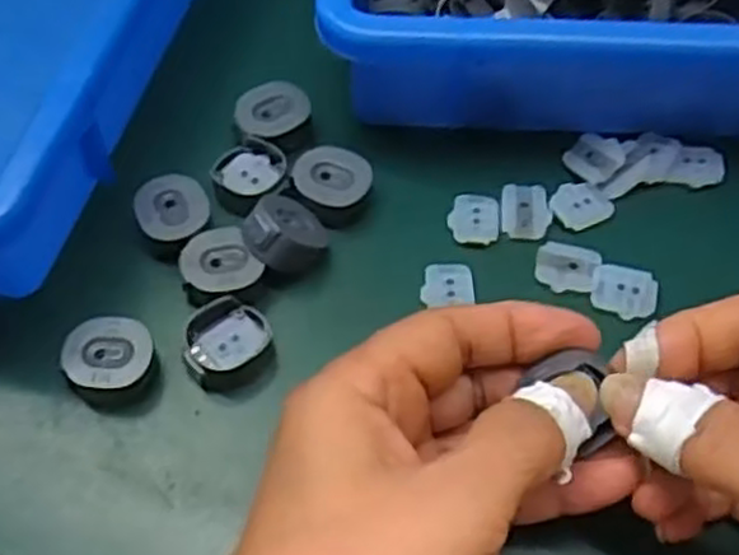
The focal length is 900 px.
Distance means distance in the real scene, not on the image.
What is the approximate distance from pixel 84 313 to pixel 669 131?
224 mm

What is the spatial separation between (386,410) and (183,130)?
6.72 inches

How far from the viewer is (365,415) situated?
21.9 cm

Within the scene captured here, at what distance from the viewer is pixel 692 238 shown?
1.100ft

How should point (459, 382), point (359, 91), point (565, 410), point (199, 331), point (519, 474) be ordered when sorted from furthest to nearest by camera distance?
point (359, 91)
point (199, 331)
point (459, 382)
point (565, 410)
point (519, 474)

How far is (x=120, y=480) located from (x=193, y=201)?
100mm

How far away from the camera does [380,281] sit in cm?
31.6

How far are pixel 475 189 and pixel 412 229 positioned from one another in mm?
29

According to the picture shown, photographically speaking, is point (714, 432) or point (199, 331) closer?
point (714, 432)

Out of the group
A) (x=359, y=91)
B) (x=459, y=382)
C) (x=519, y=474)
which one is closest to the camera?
(x=519, y=474)

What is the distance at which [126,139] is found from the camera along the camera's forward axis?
34.5 centimetres

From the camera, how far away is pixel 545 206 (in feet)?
1.075

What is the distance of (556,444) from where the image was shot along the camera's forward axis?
22.1 cm

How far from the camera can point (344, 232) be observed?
1.058 ft

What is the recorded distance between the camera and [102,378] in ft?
0.916

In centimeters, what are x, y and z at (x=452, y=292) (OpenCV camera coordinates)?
(2.8, 0.5, 30.7)

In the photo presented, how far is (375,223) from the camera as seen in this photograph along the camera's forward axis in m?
0.324

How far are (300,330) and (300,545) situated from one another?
11.7 centimetres

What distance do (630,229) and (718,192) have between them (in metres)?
0.045

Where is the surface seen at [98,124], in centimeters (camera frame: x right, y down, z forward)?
(-9.0, -5.1, 29.5)

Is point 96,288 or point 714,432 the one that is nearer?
point 714,432

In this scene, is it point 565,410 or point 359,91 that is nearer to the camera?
point 565,410

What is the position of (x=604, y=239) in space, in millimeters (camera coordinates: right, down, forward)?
(84, -13, 326)
